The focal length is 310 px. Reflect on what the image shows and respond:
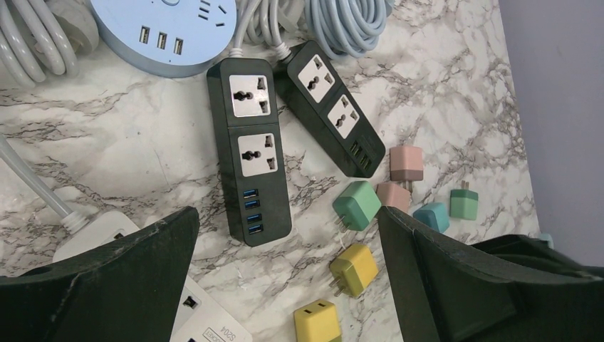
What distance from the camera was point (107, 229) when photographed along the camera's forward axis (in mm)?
203

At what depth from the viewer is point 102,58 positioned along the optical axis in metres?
0.23

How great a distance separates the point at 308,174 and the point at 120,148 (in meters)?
0.18

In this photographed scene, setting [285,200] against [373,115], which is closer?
[285,200]

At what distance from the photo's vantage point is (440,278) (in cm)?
8.7

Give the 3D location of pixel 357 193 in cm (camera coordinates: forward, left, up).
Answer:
(34.5, -5.8, -2.1)

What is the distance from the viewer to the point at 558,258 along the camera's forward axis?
0.27 m

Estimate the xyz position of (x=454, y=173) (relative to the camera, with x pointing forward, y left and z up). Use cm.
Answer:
(50.9, -24.7, 0.2)

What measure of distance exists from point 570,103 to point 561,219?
10.45 inches

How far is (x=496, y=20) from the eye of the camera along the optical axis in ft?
2.10

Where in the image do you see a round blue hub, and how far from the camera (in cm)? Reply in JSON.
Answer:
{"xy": [167, 28], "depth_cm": 23.5}

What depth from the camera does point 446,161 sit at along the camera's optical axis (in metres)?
0.50

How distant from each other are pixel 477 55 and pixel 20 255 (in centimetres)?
69.9

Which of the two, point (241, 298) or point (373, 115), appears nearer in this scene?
point (241, 298)

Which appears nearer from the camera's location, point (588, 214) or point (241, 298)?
point (241, 298)

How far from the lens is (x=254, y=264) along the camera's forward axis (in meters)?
0.30

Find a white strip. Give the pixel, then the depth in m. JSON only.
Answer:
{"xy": [206, 320], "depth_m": 0.238}

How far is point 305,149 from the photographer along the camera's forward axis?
34.0 cm

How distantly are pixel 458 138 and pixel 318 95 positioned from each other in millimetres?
337

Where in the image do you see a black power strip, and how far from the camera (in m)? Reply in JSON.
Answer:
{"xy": [249, 164], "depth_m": 0.260}
